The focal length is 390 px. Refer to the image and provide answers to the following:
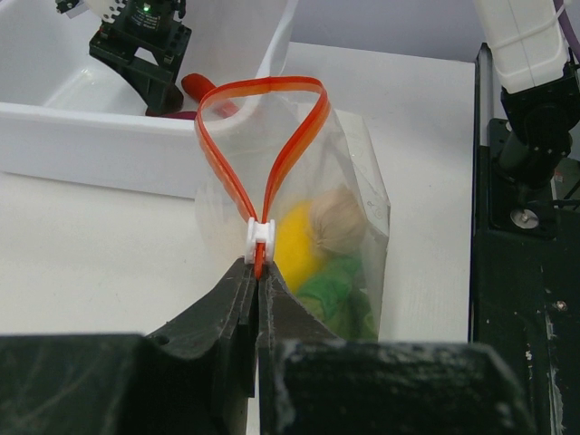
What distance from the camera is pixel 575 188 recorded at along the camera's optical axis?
491mm

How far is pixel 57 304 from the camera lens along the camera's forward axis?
16.02 inches

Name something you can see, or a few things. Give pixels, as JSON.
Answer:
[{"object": "zipper", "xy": [272, 84]}]

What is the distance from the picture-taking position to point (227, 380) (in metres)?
0.07

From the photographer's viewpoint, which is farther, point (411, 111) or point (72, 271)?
point (411, 111)

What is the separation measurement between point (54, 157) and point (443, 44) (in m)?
0.65

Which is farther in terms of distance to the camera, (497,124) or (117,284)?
(497,124)

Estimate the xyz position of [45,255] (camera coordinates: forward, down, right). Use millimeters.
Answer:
(444, 44, -287)

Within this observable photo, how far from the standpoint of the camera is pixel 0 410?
0.096 ft

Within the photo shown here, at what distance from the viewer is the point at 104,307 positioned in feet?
1.32

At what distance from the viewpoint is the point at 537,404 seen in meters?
0.34

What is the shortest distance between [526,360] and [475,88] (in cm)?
42.6

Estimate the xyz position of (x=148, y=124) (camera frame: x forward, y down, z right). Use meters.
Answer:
(0.361, -0.087, -0.133)

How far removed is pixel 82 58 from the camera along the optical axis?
654 mm

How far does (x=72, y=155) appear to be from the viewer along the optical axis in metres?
0.44

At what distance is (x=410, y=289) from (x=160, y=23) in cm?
41.4

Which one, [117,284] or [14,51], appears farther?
[14,51]

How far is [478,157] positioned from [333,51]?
32.1 centimetres
